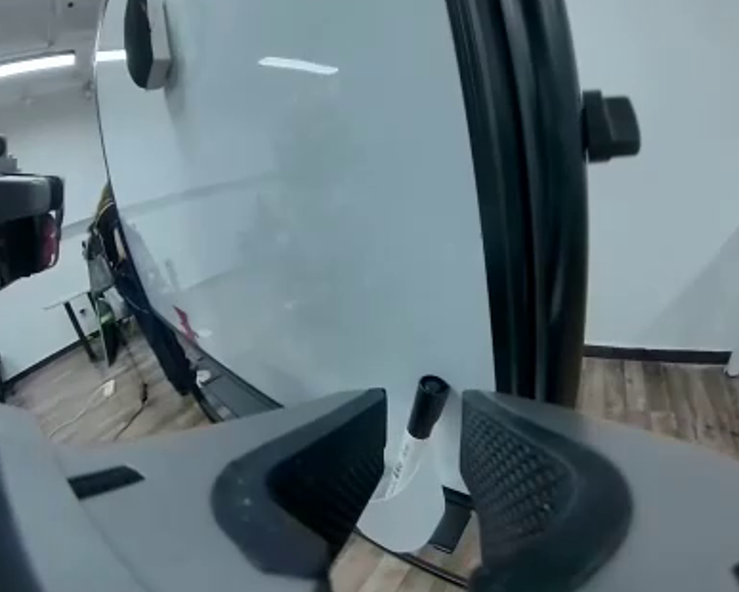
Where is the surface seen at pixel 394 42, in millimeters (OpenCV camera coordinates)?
(7, -106, 94)

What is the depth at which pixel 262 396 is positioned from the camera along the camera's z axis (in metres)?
0.427

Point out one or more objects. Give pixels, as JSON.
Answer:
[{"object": "marker", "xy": [409, 472]}]

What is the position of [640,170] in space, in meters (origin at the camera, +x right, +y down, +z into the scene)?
(1.068, -0.475, 0.766)

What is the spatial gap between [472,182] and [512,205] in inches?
0.78

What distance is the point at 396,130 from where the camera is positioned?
11.4 centimetres

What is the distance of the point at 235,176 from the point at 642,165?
1358 millimetres

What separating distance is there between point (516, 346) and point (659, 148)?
131.4cm

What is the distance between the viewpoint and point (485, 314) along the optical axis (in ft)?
0.420

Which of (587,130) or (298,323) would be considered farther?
(298,323)

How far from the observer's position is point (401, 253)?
14.3cm

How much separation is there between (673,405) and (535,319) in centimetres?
159.5

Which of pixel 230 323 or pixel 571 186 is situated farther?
pixel 230 323

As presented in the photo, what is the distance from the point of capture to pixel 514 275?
10.6 cm

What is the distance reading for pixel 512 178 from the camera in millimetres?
88

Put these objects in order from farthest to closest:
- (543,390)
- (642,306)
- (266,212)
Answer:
(642,306)
(266,212)
(543,390)

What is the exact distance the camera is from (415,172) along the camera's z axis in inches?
4.64

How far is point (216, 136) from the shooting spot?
21.1 centimetres
